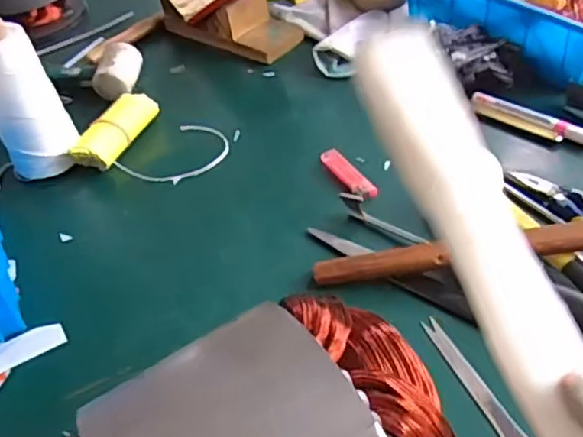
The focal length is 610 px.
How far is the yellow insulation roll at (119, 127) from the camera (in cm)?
70.0
